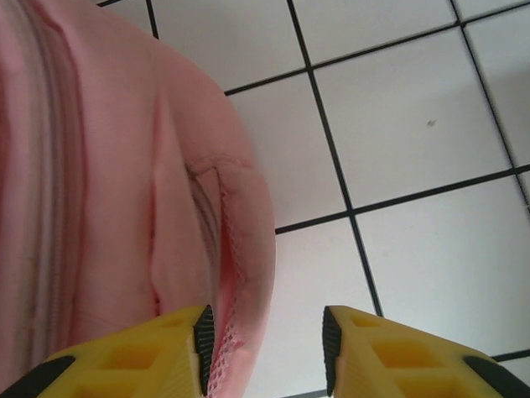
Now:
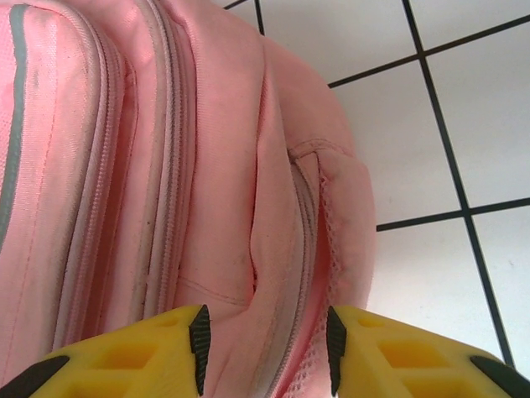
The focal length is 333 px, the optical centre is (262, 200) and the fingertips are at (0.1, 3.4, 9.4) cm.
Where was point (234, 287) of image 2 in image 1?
[135, 315]
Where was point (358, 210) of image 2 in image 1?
[259, 222]
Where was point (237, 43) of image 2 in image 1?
[125, 58]
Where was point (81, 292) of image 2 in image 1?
out of view
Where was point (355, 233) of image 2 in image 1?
[257, 245]
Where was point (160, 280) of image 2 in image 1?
[50, 320]
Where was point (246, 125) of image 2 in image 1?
[139, 147]
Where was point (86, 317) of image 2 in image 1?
out of view
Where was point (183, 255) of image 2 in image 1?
[76, 289]
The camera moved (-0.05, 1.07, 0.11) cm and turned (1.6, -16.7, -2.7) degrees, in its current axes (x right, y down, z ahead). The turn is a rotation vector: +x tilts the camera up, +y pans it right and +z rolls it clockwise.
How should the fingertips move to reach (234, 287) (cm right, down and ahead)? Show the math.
Match in image 1: (135, 315)
Lens distortion: small
With the camera's turn undone = (135, 315) rotated by (-1.6, 16.7, 2.7) degrees = (232, 314)
Shift in y = 314 − 287 = 27 px
Pixels from centre = 314 − 200 = 114 px
Depth = (focal length × move down − pixels from centre × move ahead) / shift = (333 × 1.07 − 114 × 0.11) / 27 = (356.31 − 12.54) / 27 = 343.77 / 27 = 12.7 cm
Right of the camera = (x − centre x) × depth / focal length = (234 − 262) × 12.7 / 333 = -1.1 cm
Down from the camera = (y − centre y) × depth / focal length = (287 − 200) × 12.7 / 333 = 3.3 cm
Offset = (right, down, depth) − fingertips = (-1.1, 3.3, 12.7) − (0.1, 3.4, 9.4) = (-1.2, -0.1, 3.3) cm
Would the fingertips close on that exact spot? no
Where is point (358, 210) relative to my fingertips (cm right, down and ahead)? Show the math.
Match in image 1: (259, 222)
Lens distortion: small
With the camera's turn undone = (259, 222) rotated by (-1.6, 16.7, 2.7) degrees = (357, 235)
Shift in y = 235 − 210 = 25 px
Pixels from centre = 235 − 200 = 35 px
Depth = (focal length × move down − pixels from centre × move ahead) / shift = (333 × 1.07 − 35 × 0.11) / 25 = (356.31 − 3.85) / 25 = 352.46 / 25 = 14.1 cm
Right of the camera = (x − centre x) × depth / focal length = (358 − 262) × 14.1 / 333 = 4.1 cm
Down from the camera = (y − centre y) × depth / focal length = (210 − 200) × 14.1 / 333 = 0.4 cm
Offset = (right, down, depth) − fingertips = (4.1, 0.4, 14.1) − (0.1, 3.4, 9.4) = (4.0, -3.0, 4.7) cm
Would the fingertips close on that exact spot? no
